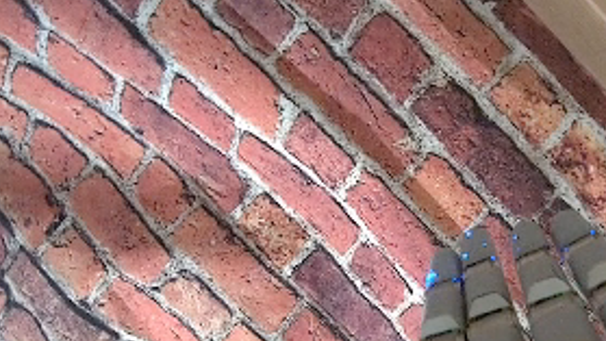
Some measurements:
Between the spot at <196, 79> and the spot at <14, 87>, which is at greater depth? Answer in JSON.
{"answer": "spot at <14, 87>"}
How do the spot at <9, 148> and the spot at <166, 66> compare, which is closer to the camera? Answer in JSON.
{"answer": "spot at <166, 66>"}
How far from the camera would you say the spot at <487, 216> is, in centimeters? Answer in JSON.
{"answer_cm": 52.9}
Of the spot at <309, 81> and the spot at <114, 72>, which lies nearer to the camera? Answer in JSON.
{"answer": "spot at <309, 81>"}
